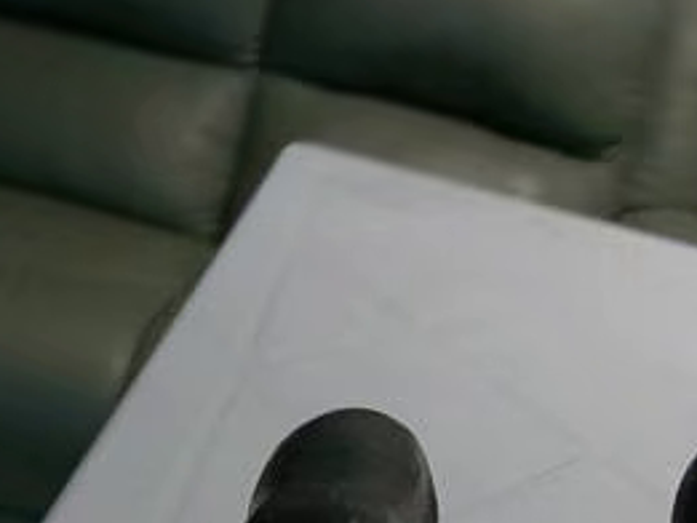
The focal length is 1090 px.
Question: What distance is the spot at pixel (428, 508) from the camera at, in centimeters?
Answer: 10.0 centimeters

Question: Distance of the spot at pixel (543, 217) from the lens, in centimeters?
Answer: 75.8 centimeters

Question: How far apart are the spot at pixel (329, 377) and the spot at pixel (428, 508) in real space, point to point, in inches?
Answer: 12.7 inches

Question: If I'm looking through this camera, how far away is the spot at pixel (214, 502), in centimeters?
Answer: 31.8 centimeters

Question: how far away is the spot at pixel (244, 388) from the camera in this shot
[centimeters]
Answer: 39.6 centimeters

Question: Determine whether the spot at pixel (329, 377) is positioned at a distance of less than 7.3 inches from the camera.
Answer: no

